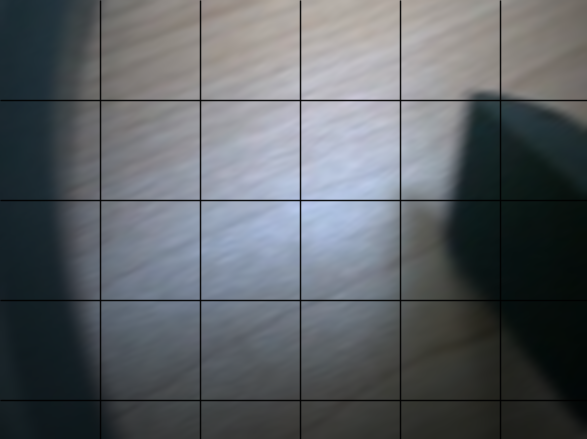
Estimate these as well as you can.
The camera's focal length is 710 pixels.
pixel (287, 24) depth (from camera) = 121 mm
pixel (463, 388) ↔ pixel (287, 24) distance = 63 mm
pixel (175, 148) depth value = 108 mm
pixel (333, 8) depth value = 124 mm
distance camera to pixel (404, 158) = 115 mm
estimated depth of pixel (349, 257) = 107 mm
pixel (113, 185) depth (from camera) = 105 mm
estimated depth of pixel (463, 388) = 104 mm
